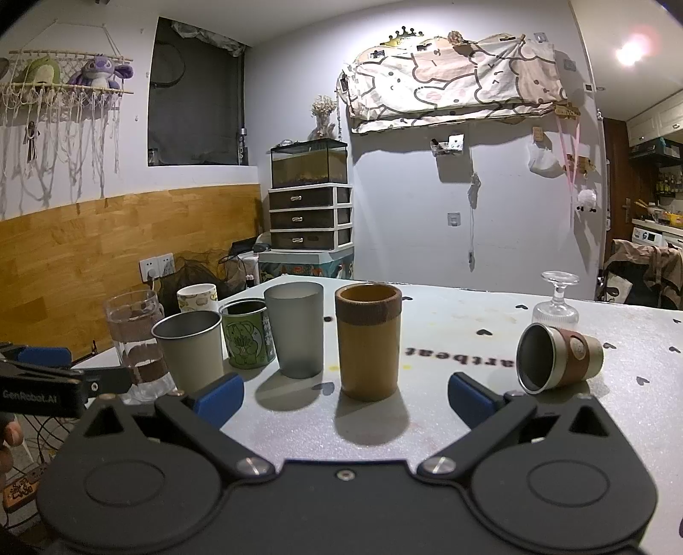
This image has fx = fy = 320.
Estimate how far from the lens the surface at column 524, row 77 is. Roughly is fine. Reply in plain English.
I'd say 880 mm.
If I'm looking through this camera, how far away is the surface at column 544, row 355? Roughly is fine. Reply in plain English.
That's 335 mm.
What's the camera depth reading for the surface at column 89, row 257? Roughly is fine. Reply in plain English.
Its depth is about 829 mm.
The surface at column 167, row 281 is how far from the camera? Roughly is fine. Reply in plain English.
It's 1051 mm away.
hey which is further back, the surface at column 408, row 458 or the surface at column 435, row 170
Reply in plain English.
The surface at column 435, row 170 is further away.
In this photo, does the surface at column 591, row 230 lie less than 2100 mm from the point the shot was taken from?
yep
